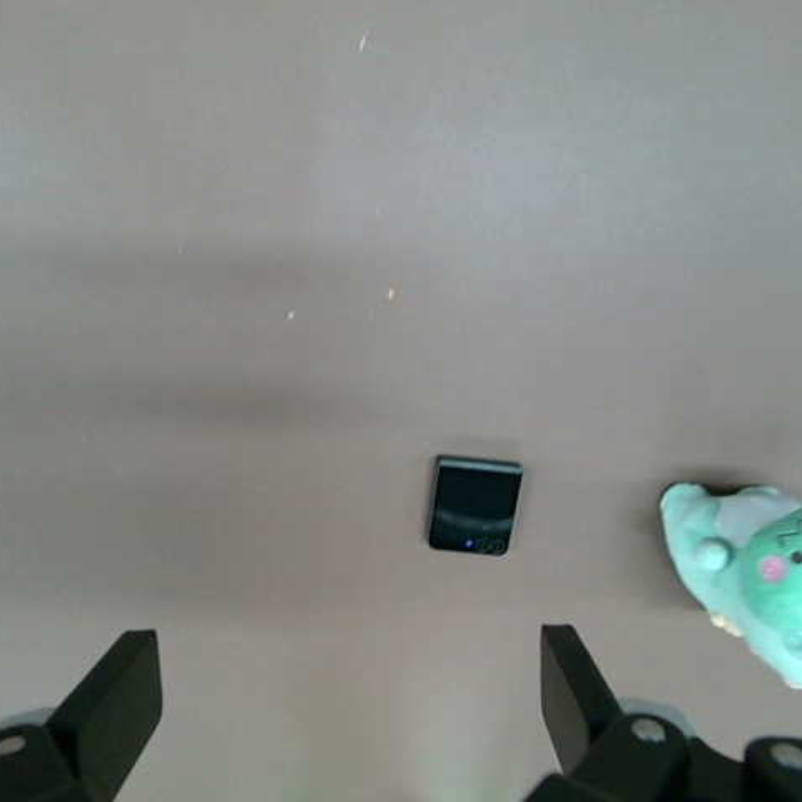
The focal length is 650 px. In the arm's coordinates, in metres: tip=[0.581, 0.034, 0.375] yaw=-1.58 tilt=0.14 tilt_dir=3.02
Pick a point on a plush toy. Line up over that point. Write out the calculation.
Plush toy: pixel (797, 587)
Spot straight below the gripper: (382, 359)
Gap right in the image ~ 0.266 m
Gap up in the image ~ -0.120 m
Image right, in the arm's axes = (cos(yaw), sin(yaw)) = (cos(-1.58), sin(-1.58)) = (-0.009, -1.000)
Image up, in the arm's axes = (-sin(yaw), cos(yaw)) = (1.000, -0.009)
Move = gap right * image right + gap up * image up = 0.266 * (-0.009, -1.000) + (-0.120) * (1.000, -0.009) = (-0.122, -0.265) m
New position = tip + move = (0.581, 0.034) + (-0.122, -0.265) = (0.459, -0.231) m
Length of the move = sqrt((-0.122)**2 + (-0.265)**2) = 0.292 m
Lined up before moving (within 0.02 m)? 0.292 >= 0.02, so no
